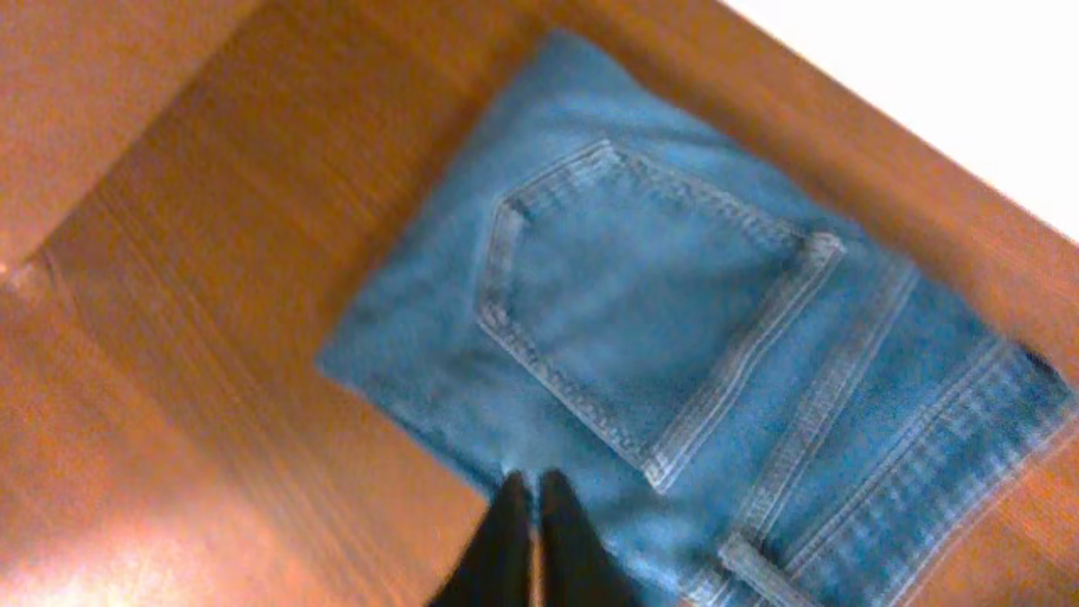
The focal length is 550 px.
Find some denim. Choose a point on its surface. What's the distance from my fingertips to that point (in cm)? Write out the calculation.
Where the fingertips would meet: pixel (535, 498), depth: about 9.5 cm
Denim: pixel (628, 322), depth: about 28.5 cm
Ahead = object depth - fingertip depth = 28.5 - 9.5 = 19.0 cm
Right of the fingertips: about 4.6 cm
Down from the fingertips: about -2.4 cm
Straight-line distance = sqrt(ahead^2 + right^2 + down^2) = sqrt(19.0^2 + 4.6^2 + (-2.4)^2) = 19.7 cm
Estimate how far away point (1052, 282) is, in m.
0.303
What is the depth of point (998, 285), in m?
0.305
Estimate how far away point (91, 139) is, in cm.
34.1
